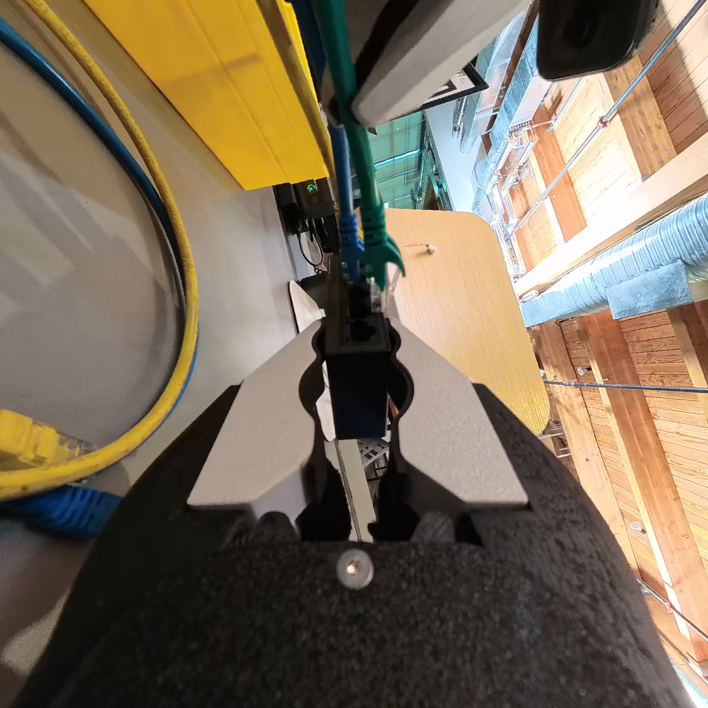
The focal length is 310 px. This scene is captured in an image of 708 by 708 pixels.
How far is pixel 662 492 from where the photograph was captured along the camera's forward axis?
348.5 cm

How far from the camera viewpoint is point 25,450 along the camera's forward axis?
0.266ft

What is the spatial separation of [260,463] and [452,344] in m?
0.371

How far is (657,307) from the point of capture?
2051 millimetres

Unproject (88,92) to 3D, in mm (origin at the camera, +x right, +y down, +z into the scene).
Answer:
(-130, -128, 156)

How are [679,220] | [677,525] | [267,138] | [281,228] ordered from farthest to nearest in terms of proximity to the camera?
[677,525], [679,220], [281,228], [267,138]

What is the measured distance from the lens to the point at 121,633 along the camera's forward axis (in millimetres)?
44

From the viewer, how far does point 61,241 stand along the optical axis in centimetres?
12.2

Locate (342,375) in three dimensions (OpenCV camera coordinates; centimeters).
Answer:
(-0.4, 0.8, 11.6)

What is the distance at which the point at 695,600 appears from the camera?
3372mm

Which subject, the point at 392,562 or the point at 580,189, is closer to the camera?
the point at 392,562

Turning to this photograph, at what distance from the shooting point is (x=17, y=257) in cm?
10.5

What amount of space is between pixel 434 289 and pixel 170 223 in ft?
1.040

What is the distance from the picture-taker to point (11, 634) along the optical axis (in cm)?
8.1

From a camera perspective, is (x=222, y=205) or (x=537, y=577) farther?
(x=222, y=205)

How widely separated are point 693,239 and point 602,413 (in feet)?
11.540

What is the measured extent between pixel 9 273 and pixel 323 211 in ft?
1.554
